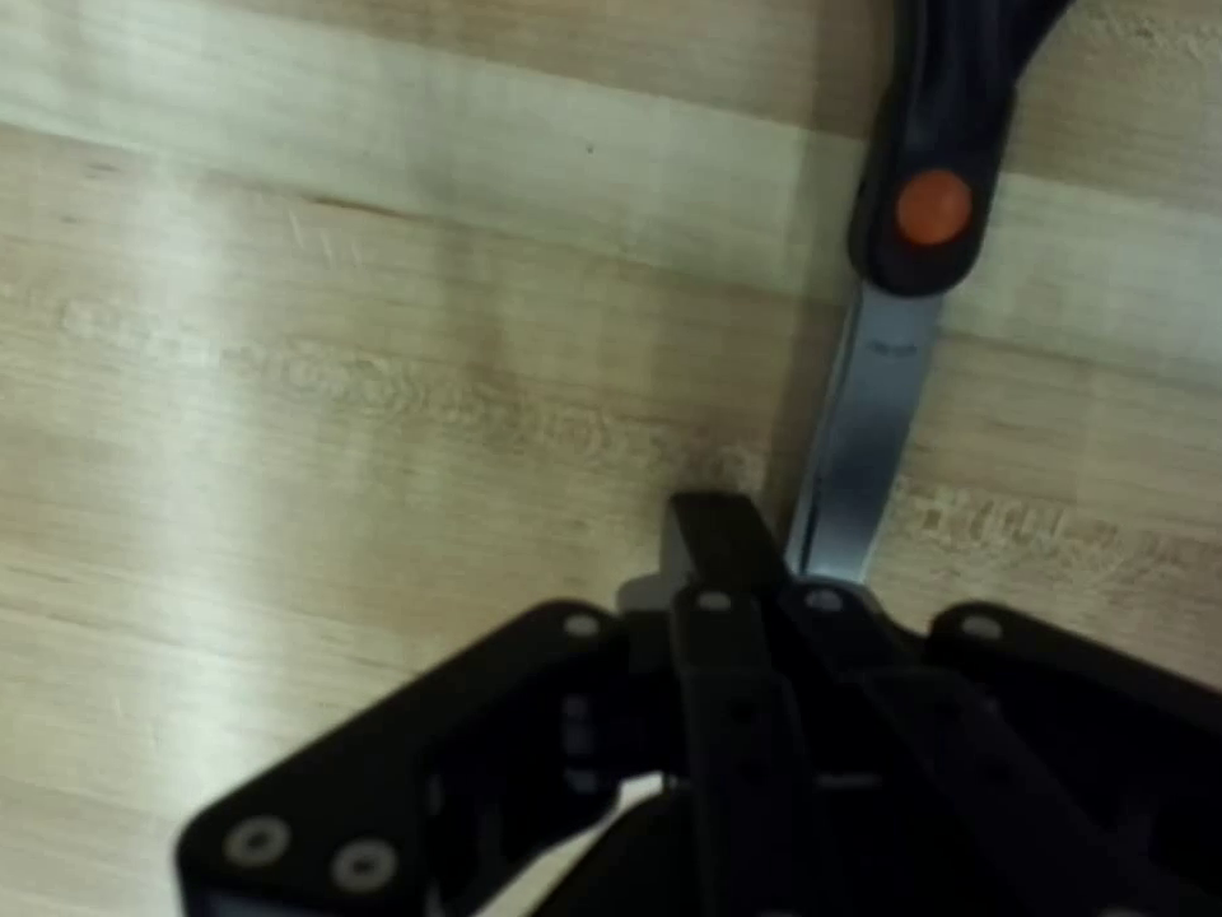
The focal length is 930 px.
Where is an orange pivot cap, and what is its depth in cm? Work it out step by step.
Location: (934, 195)
Edges: (896, 208), (971, 208)
Size in the image = 971 - 896 = 75 px
Physical size ≈ 1.1 cm
Distance = focal length * physical size / size in the image = 930 * 1.1 / 75 = 13.6 cm
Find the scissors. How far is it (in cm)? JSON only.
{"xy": [969, 40], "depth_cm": 13.7}
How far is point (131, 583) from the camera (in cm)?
18.5
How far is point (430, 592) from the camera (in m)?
0.180
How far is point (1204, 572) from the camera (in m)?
0.167
